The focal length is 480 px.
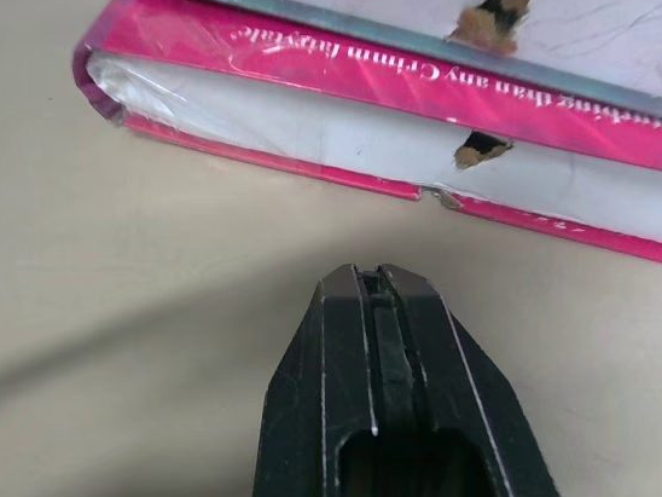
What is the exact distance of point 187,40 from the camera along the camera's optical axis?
10.7cm

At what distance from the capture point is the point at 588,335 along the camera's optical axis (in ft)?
0.38

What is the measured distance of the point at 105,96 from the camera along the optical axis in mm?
118

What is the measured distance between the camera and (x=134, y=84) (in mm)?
116

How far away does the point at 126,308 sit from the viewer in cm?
10.6

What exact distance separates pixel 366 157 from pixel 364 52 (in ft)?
0.09

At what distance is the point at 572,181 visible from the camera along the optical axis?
0.377 feet

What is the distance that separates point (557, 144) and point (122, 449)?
111 mm

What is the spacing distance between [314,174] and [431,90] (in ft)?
0.13

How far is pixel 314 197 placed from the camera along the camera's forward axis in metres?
0.13

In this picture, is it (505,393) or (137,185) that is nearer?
(505,393)

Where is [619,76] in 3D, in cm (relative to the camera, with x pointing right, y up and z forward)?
(6.1, 3.7, 10.0)

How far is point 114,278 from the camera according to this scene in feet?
0.36

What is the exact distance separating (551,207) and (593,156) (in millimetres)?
19

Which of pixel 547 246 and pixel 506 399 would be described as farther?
pixel 547 246

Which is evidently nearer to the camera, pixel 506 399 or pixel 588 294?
pixel 506 399

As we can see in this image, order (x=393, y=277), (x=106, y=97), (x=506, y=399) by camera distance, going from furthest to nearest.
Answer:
(x=106, y=97) → (x=393, y=277) → (x=506, y=399)

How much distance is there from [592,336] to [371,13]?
0.09 meters

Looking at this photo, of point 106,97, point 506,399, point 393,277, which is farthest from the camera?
point 106,97

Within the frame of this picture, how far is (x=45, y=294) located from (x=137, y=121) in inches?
2.00

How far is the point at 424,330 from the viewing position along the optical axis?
0.07m

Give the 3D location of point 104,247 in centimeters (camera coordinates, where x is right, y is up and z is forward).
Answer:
(-5.6, 0.0, 11.5)

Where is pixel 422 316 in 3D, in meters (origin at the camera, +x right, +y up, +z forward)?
(0.014, -0.010, 0.071)
